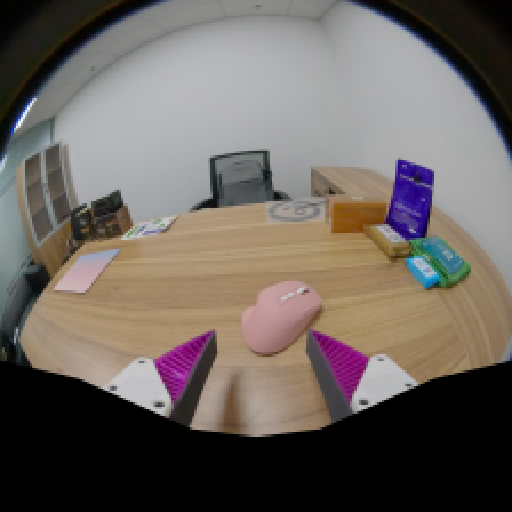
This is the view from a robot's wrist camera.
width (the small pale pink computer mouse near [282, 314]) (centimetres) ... 7
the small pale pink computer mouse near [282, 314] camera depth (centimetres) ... 23
